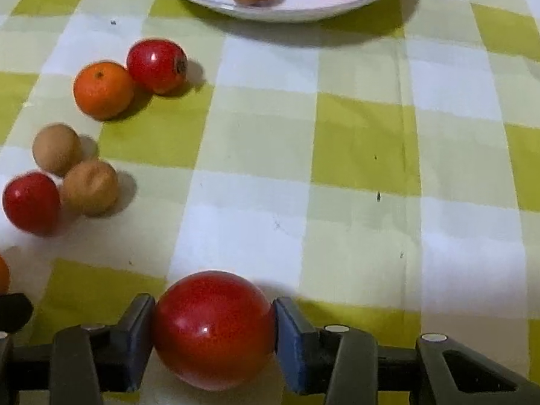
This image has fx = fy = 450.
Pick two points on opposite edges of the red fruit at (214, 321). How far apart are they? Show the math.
Physical size: about 3.5 cm
Endpoints: (214, 270), (214, 389)
Size in pixels = 389 - 270 = 119 px
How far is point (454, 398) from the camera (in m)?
0.062
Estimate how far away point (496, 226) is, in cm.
18.8
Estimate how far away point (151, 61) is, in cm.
22.7
